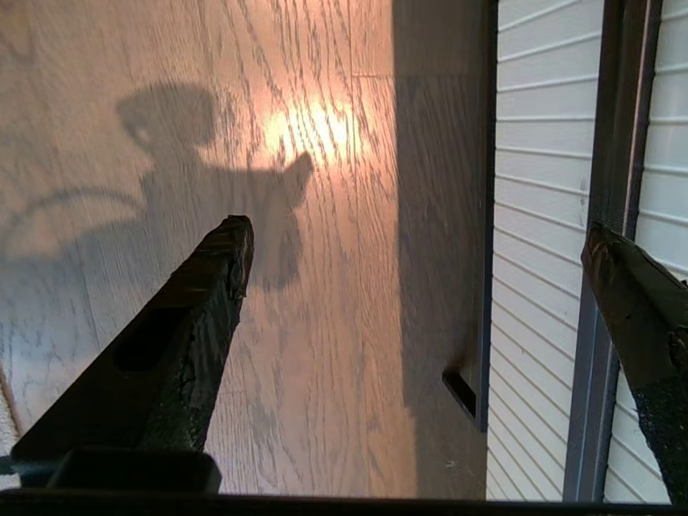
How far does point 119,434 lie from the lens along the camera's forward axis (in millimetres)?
66

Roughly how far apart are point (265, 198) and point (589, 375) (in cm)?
32.0

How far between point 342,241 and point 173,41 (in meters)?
0.23

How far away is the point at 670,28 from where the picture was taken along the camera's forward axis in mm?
185

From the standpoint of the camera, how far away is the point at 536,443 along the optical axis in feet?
1.10

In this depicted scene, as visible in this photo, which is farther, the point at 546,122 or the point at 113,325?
the point at 113,325

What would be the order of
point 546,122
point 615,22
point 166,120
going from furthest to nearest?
point 166,120
point 546,122
point 615,22

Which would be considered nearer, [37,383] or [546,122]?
[546,122]

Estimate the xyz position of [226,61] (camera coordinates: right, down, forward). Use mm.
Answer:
(-103, -174, 413)

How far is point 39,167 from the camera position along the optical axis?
41.3cm

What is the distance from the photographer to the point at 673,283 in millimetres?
94

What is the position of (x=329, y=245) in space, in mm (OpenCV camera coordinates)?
(-14, -13, 473)

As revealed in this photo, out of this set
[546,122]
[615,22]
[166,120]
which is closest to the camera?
[615,22]

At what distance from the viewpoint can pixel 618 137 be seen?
205 mm

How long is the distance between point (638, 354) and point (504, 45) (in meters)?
0.29

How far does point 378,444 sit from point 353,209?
11.27 inches

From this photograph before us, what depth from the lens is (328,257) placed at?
1.562ft

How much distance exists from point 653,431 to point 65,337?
490 mm

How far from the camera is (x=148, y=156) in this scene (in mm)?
425

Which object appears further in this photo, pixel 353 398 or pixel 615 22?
pixel 353 398

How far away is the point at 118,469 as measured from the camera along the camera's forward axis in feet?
0.19

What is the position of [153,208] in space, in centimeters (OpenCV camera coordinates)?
(-17.5, -4.6, 43.6)

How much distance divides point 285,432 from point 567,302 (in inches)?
14.11
